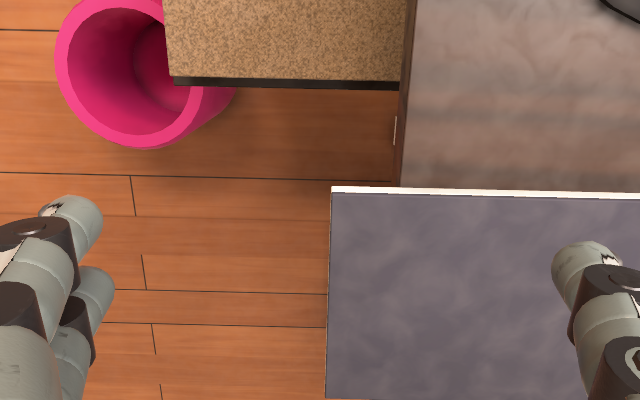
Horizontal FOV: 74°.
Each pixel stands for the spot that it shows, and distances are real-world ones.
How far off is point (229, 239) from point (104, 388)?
0.776 m

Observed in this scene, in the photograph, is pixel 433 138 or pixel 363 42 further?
pixel 363 42

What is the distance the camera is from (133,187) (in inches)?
49.01

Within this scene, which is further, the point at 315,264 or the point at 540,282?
the point at 315,264

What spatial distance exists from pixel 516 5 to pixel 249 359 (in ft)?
4.514

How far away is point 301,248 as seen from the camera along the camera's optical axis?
1.310 metres

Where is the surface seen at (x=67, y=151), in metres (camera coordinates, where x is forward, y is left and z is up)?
(1.208, 0.724, 0.139)

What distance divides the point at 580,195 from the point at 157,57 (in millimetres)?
1028

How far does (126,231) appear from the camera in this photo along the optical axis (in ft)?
4.251

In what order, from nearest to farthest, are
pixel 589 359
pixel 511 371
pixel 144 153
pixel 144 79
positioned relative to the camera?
pixel 589 359
pixel 511 371
pixel 144 79
pixel 144 153

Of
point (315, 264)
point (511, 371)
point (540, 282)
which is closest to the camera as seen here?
point (540, 282)

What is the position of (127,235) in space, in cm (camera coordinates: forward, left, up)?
(130.1, 59.4, -11.0)

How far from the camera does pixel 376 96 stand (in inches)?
45.06

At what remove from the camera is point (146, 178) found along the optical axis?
1235 mm

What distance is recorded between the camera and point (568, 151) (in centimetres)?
41.9

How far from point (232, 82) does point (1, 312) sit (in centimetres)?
61.3

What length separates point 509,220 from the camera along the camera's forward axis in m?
0.418

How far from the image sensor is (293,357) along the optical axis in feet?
4.786

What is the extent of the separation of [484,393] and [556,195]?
248 mm

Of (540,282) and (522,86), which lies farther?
(540,282)

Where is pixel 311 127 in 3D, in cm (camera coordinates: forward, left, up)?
(117.6, 2.4, 20.2)

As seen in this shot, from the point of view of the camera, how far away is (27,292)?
7.2 cm

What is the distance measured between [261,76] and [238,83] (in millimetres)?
85
